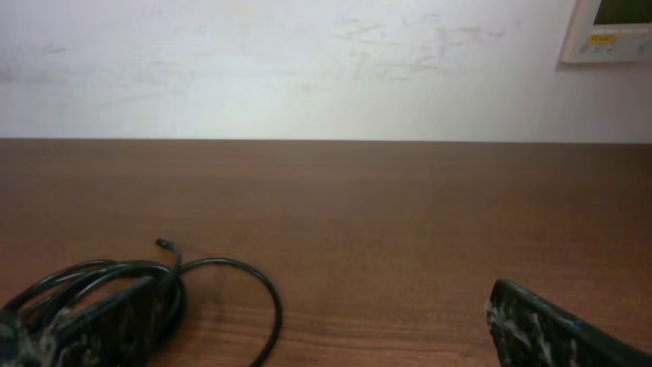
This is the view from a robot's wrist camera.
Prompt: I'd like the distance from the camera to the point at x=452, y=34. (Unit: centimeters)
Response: approximately 54 cm

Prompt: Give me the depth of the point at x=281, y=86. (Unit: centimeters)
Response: approximately 60 cm

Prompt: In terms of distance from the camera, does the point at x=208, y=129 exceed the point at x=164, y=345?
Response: yes

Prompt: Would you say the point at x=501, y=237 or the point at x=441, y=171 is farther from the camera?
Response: the point at x=441, y=171

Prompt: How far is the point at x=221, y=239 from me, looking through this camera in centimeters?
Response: approximately 39 cm

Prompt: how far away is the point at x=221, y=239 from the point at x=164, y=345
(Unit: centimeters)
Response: approximately 14 cm

